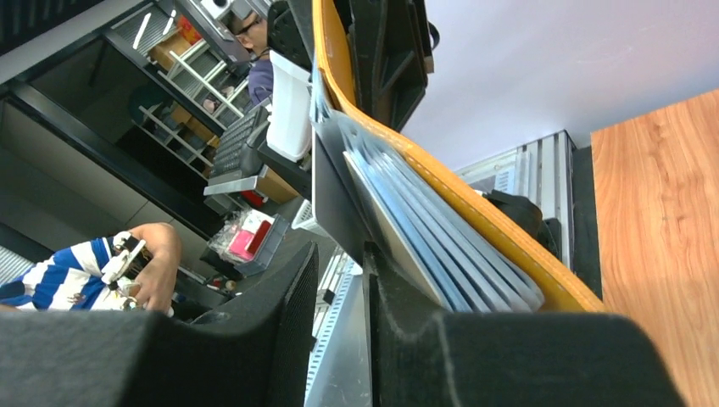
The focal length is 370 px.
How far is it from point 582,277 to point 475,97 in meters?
0.361

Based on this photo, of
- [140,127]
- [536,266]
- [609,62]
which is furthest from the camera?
[140,127]

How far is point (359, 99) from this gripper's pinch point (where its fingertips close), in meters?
0.068

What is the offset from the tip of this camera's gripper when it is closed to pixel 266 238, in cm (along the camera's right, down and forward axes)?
(-90.4, 35.8, 356.1)

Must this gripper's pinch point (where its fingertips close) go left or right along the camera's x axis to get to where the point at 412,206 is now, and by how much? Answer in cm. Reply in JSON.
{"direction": "right", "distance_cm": 2.2}

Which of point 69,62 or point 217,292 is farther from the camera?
point 69,62

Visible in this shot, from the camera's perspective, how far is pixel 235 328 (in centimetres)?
6.2

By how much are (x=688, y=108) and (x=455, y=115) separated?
344 millimetres

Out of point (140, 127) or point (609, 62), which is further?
point (140, 127)

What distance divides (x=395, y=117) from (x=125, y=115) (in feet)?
15.870

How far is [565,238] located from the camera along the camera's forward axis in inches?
20.34

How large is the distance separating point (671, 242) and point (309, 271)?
48.3 centimetres

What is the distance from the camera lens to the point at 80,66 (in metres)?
3.913

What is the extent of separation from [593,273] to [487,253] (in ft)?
1.526

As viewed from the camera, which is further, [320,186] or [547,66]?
[547,66]

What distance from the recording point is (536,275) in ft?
0.323

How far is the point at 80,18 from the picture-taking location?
11.961 ft

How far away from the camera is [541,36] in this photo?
560 millimetres

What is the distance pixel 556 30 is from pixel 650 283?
14.94 inches

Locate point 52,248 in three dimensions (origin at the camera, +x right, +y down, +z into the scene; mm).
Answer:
(-2833, 434, 3374)

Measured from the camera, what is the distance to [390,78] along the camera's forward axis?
0.181 meters

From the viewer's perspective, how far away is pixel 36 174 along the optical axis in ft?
11.760

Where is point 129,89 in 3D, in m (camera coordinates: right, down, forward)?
(-2.678, -1.323, 4.270)

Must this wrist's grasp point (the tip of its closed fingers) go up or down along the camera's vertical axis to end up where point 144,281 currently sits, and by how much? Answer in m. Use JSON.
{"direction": "down", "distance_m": 0.183}

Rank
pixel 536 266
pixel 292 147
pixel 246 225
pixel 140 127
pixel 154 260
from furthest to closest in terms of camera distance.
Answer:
pixel 140 127 > pixel 246 225 > pixel 154 260 > pixel 292 147 > pixel 536 266

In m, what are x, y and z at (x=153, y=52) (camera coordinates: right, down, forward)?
(-2.236, -1.641, 3.998)

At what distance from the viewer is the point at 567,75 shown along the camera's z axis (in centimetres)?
59.1
